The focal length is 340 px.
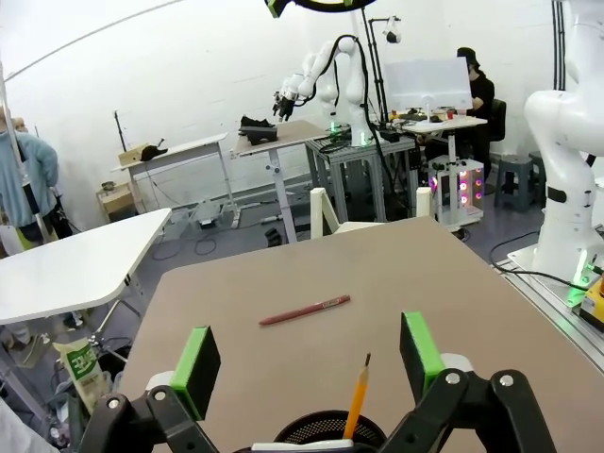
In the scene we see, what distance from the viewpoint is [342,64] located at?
7.062ft

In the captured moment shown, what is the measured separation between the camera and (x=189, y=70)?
3.460 metres

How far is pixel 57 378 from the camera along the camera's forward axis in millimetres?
1621

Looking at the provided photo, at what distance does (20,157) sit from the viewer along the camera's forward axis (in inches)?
47.43

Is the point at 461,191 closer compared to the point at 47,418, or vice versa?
the point at 47,418

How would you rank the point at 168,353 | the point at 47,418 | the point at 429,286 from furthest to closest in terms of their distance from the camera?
the point at 47,418 → the point at 429,286 → the point at 168,353

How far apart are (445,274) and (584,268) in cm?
36.4

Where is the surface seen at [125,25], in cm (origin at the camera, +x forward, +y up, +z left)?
(307.5, 244.2, 211.8)

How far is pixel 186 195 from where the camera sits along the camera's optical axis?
158.81 inches

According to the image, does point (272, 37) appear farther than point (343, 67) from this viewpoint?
Yes

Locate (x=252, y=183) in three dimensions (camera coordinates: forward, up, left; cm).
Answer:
(413.5, 62.6, 65.6)

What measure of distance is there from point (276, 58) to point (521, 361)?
3.978m

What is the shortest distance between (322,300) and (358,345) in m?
0.120

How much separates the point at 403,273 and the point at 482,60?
153.85 inches

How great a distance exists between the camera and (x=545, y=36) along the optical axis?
2.233 metres

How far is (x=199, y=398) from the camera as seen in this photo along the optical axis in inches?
4.49

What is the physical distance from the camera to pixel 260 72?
362.7 cm

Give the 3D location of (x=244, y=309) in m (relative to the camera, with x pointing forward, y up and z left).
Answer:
(0.541, -0.121, 0.099)

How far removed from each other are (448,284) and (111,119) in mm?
4165

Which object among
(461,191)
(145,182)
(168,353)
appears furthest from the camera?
(145,182)

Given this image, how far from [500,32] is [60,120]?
5213 mm

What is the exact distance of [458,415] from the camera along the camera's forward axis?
9.0 cm

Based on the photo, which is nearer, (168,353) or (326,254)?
(168,353)
